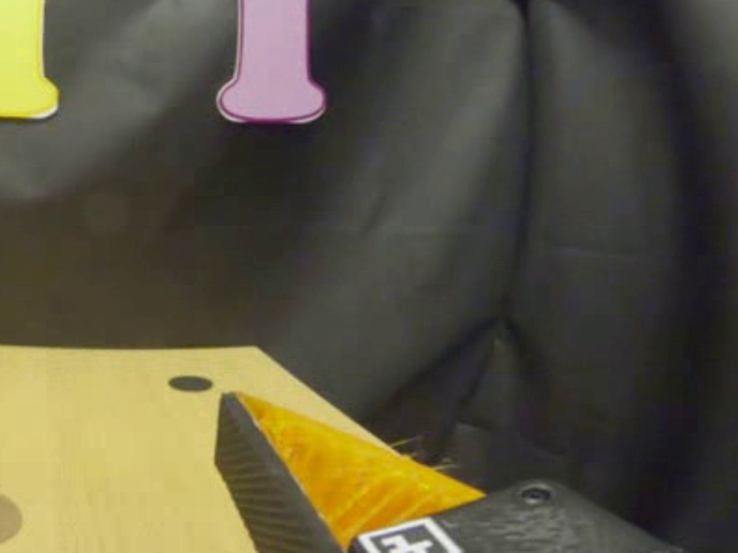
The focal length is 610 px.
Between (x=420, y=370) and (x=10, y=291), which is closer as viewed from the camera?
(x=10, y=291)

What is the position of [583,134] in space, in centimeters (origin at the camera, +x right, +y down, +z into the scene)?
(32.9, -19.6, 81.0)

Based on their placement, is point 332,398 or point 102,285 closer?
point 102,285

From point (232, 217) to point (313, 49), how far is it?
27.3 cm

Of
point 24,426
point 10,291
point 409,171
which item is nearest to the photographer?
point 24,426

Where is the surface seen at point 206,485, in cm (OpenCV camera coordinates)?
(-11.0, 19.6, 45.2)

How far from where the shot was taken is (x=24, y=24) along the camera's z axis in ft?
1.94

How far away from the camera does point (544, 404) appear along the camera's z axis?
869 mm

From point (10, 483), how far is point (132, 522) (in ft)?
0.34

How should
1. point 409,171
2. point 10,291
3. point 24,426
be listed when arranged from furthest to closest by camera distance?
point 409,171
point 10,291
point 24,426

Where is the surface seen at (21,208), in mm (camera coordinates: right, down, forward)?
(-416, -86, 625)

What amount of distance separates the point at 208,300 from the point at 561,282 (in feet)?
1.67

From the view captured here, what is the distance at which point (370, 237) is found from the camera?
0.83m

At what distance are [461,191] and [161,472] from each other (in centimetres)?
59.0

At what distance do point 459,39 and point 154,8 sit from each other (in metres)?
0.46

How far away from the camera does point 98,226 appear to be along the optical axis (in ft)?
2.23

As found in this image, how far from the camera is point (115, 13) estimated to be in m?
0.63

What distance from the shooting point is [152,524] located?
1.257ft

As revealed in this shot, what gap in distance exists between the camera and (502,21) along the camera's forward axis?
2.809 feet

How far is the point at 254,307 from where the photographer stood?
0.80 m

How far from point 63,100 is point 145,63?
0.12m

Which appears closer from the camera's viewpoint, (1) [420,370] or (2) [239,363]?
(2) [239,363]

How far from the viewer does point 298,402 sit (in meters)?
0.65
